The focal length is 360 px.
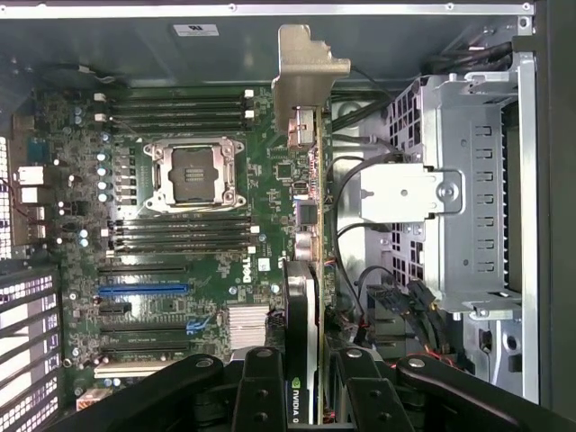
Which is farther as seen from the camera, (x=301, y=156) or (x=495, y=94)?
(x=301, y=156)

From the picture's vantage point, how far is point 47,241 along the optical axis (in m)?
0.356

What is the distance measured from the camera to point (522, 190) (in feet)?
0.765

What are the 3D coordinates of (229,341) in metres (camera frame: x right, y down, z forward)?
(-0.061, 0.126, 0.368)

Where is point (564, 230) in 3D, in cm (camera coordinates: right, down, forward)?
(18.0, 0.7, 22.8)

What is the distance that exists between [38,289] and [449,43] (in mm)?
423

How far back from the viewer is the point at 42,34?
0.787 feet

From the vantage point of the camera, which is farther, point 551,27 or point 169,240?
point 169,240

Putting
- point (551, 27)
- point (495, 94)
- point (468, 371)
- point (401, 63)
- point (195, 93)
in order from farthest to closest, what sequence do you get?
point (195, 93)
point (401, 63)
point (468, 371)
point (495, 94)
point (551, 27)

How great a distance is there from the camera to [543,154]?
0.228 meters

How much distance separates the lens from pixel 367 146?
0.386 m

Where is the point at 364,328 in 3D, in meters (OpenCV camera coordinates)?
(0.073, 0.104, 0.336)

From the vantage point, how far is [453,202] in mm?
294

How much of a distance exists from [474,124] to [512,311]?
153mm

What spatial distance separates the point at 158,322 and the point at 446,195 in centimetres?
30.4

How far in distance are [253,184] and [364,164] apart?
0.121 metres

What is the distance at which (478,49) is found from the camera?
28.2 cm

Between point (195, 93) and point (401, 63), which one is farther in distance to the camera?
point (195, 93)

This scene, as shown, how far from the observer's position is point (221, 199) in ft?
1.186

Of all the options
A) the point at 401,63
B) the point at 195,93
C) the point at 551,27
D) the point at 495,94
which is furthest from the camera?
the point at 195,93

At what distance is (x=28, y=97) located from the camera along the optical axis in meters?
0.315

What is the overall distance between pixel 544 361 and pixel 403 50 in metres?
0.253

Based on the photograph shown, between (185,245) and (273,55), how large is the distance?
0.200m
